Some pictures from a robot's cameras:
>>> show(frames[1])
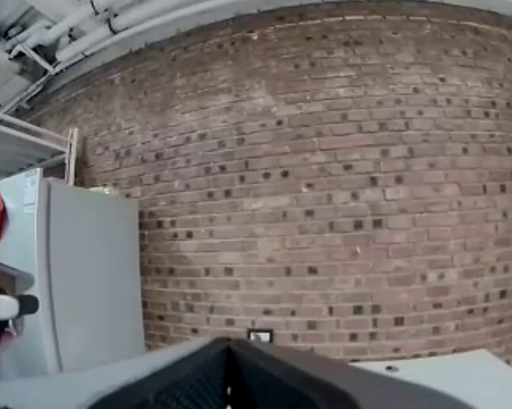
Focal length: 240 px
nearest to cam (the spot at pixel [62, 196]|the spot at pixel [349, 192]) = the spot at pixel [62, 196]
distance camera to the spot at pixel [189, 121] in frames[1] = 115 centimeters
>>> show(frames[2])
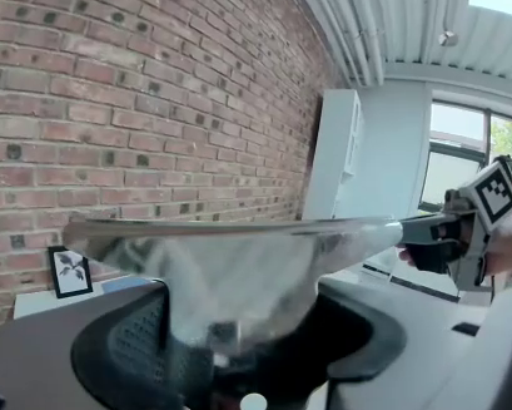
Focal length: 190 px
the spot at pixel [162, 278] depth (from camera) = 7 centimeters
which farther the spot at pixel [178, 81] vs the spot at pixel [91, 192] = the spot at pixel [178, 81]
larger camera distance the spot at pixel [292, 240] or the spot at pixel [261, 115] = the spot at pixel [261, 115]
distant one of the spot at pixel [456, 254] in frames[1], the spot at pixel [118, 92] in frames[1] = the spot at pixel [118, 92] in frames[1]
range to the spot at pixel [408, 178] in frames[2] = 213 centimeters
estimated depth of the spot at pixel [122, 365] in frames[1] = 7 centimeters
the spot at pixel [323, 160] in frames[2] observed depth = 145 centimeters
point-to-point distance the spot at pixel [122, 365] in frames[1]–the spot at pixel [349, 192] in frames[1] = 101 centimeters
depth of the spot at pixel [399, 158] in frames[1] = 95 centimeters
